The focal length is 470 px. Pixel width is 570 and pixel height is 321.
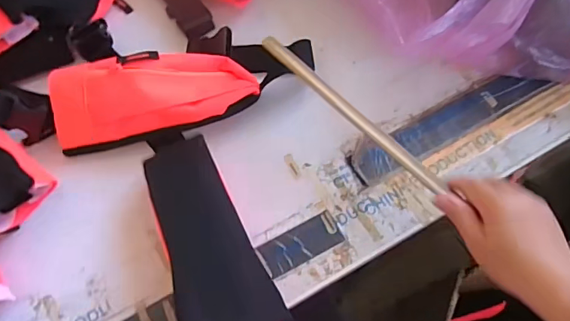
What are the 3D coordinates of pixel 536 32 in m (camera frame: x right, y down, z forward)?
(0.264, -0.135, 0.494)

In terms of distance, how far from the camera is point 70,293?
48.0 centimetres

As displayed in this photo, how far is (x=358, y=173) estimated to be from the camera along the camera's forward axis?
52.8cm

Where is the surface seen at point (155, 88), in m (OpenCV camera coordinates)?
(-0.141, -0.079, 0.511)

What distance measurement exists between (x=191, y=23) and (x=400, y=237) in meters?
0.37

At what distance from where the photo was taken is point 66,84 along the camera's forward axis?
509 mm

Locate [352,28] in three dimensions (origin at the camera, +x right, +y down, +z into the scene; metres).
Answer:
(0.086, -0.166, 0.590)

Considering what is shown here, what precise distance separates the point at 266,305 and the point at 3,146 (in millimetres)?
336

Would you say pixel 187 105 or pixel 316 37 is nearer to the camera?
pixel 187 105

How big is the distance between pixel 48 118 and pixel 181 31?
0.636 ft

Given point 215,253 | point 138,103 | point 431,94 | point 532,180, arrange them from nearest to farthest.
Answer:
point 215,253 → point 138,103 → point 431,94 → point 532,180

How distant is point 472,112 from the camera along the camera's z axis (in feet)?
1.81

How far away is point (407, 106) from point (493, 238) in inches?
8.25

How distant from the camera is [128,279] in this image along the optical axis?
0.48 m

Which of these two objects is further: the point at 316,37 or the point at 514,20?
the point at 316,37

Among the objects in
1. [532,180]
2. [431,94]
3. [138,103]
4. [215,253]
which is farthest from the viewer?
[532,180]

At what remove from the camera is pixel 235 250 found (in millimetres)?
450

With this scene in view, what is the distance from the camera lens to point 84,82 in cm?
50.9

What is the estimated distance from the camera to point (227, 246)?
451mm

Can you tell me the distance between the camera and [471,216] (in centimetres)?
41.2

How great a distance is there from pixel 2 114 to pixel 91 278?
0.659 ft

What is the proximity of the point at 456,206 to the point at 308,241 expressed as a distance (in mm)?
155

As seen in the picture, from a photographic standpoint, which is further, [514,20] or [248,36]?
[248,36]
